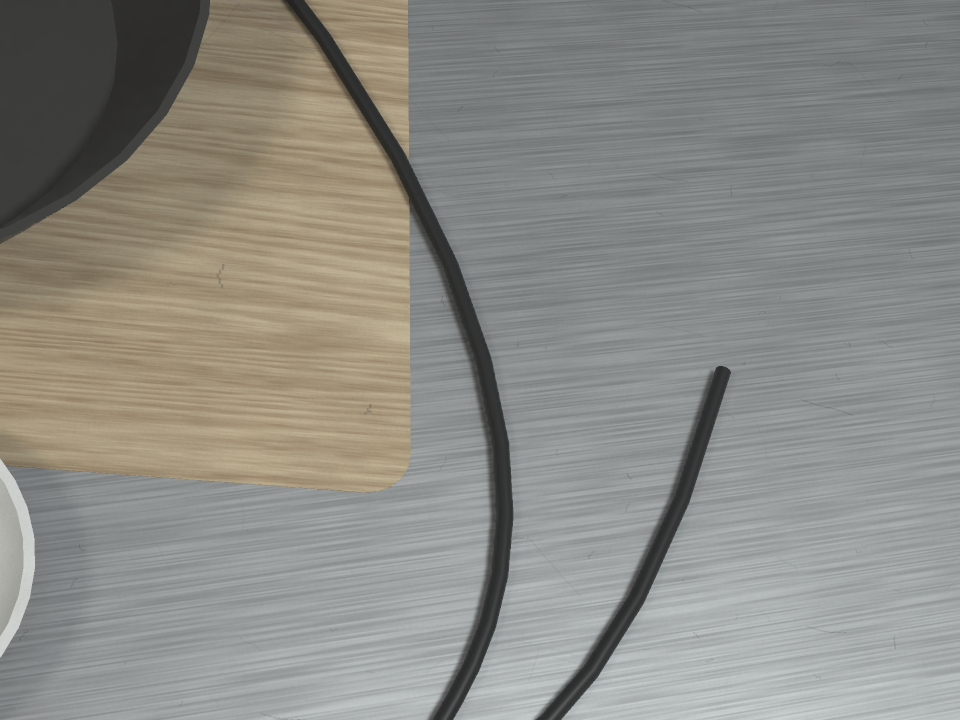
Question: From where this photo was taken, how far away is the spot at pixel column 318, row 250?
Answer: 644 millimetres

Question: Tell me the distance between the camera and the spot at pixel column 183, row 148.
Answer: 654 millimetres

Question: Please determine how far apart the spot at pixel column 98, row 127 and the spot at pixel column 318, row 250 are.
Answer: 80 millimetres

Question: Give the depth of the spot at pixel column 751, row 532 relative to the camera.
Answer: 624 millimetres

